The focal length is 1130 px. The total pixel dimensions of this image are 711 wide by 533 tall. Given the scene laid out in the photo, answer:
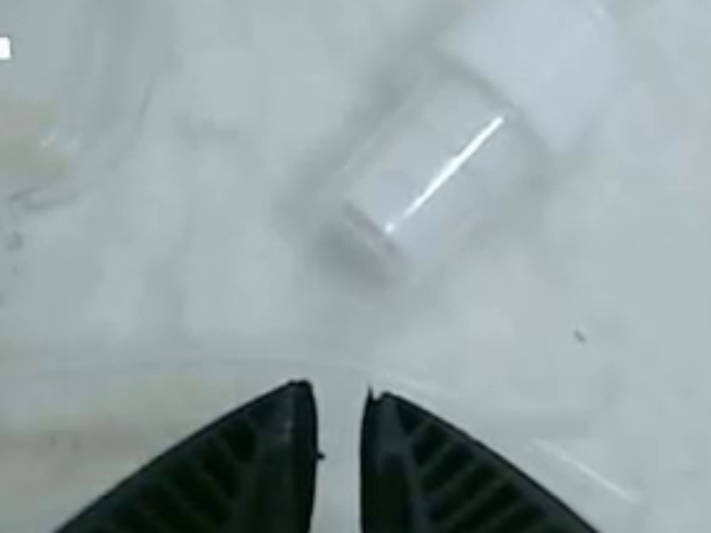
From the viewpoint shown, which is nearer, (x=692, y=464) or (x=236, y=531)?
(x=236, y=531)

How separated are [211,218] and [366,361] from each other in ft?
0.101

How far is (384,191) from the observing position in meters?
0.147

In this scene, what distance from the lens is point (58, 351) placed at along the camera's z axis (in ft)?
0.525

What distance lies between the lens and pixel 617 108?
163 millimetres

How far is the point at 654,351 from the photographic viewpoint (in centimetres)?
15.5

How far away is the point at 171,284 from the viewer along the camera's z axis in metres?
0.161

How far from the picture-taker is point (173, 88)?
0.169 meters

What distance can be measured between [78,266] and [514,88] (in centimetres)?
6.7

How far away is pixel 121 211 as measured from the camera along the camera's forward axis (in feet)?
0.540

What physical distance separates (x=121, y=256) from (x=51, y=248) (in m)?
0.010

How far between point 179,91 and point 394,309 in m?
0.046

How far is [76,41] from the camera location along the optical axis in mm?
171

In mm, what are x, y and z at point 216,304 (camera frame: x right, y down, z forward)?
(-20, 5, 160)

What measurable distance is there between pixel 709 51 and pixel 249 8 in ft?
0.226

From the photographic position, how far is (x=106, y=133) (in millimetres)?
167

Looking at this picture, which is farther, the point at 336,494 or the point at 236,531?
the point at 336,494

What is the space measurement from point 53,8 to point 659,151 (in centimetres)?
9.3

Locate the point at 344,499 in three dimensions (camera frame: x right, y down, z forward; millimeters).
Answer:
(-2, 32, 153)

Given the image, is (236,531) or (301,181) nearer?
(236,531)

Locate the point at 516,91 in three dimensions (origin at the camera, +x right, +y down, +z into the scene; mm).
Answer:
(21, -23, 145)
